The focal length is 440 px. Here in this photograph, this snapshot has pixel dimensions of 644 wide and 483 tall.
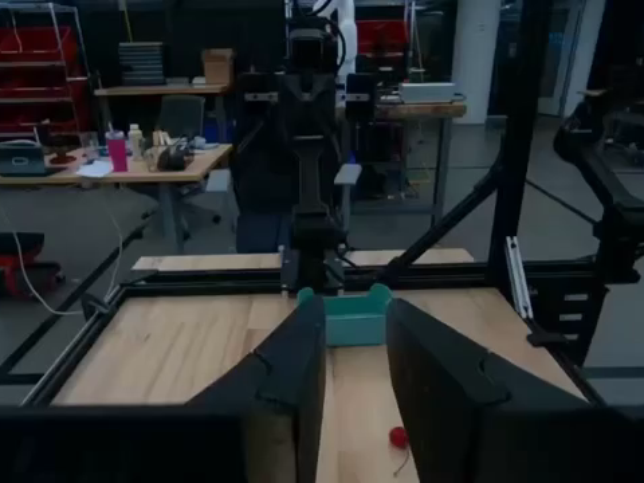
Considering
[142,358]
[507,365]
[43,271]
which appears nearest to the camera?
[507,365]

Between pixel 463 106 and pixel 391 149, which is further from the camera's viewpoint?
pixel 391 149

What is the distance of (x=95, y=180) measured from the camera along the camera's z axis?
201.6cm

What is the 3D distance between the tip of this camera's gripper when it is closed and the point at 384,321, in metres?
0.590

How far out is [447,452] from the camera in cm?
7.0

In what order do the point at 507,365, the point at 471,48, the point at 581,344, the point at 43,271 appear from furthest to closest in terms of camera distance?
the point at 471,48 → the point at 43,271 → the point at 581,344 → the point at 507,365

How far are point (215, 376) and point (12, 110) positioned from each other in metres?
4.978

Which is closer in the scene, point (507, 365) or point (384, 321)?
point (507, 365)

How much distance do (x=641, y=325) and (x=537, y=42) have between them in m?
2.233

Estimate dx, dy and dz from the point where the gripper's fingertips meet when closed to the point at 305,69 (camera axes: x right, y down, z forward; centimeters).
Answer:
(-3.2, -25.6, 48.6)

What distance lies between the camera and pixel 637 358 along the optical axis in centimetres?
205.1

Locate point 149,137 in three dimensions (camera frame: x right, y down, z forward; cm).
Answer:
(-92.6, -55.8, 231.4)

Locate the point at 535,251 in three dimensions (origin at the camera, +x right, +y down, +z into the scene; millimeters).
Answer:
(1494, 71, 3044)

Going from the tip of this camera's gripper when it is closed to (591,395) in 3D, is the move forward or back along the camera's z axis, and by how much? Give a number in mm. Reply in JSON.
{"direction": "forward", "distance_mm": 477}

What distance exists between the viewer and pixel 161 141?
2.296 meters

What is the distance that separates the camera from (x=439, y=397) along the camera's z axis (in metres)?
0.073

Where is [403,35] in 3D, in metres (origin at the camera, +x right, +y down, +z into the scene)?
(0.800, -2.035, 4.304)

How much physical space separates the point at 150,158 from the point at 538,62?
190.8 centimetres

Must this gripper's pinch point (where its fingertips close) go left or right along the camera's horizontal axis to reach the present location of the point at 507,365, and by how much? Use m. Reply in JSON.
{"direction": "right", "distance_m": 0.022}

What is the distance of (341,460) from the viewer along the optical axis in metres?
0.495

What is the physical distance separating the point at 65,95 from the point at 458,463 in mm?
5200

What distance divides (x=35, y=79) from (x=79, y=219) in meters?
1.590

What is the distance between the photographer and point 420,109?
2444 mm

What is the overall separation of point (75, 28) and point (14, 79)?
31.33 inches

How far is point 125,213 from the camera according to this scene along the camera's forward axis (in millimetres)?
3976

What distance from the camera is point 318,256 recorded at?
2.713 feet

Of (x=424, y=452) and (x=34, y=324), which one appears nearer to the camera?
(x=424, y=452)
